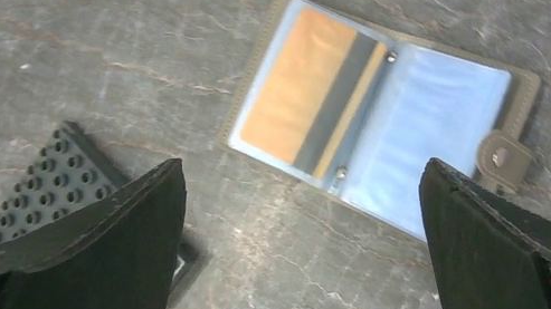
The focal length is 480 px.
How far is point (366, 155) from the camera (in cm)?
26.4
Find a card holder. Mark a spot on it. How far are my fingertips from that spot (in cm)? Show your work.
Where the fingertips would meet: pixel (302, 167), depth ~ 15.0 cm
Card holder: pixel (363, 99), depth ~ 26.9 cm
Forward = object depth - fingertip depth = 26.9 - 15.0 = 11.9 cm
Right of the fingertips ~ 3.3 cm
Down from the fingertips ~ -2.4 cm
Straight-line distance = sqrt(forward**2 + right**2 + down**2) = sqrt(11.9**2 + 3.3**2 + (-2.4)**2) = 12.6 cm
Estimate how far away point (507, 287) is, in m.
0.085
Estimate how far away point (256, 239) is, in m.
0.289
